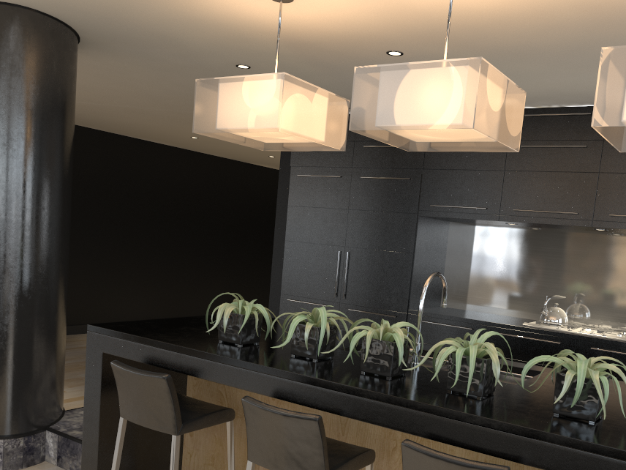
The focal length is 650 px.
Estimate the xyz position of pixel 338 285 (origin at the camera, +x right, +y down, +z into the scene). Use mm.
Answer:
(243, 477, 6038)

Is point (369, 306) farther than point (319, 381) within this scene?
Yes

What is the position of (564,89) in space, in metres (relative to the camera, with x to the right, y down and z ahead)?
(1.71, -0.98, 4.50)

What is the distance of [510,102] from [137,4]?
2096 mm

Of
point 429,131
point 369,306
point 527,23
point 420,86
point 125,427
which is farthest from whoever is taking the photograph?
point 369,306

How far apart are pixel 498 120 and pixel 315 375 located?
1.24m

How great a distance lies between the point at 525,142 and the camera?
512cm

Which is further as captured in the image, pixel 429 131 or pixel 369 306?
pixel 369 306

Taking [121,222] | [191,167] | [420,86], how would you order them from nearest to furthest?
[420,86], [121,222], [191,167]

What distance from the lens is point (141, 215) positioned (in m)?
9.54

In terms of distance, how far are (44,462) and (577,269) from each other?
173 inches

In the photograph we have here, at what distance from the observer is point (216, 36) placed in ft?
13.5

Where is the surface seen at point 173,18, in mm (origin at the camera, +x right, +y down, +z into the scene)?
(-780, -1202, 3835)

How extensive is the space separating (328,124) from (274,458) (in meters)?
1.64

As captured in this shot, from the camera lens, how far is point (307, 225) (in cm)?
628

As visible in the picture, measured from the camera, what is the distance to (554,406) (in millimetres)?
2123

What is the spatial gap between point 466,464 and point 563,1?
2.15 meters

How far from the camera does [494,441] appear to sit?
199 centimetres

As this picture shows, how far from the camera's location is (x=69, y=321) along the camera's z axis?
28.3ft

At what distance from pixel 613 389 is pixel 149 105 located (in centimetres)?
536

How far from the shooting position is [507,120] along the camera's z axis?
2.70m

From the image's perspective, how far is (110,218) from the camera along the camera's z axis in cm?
910
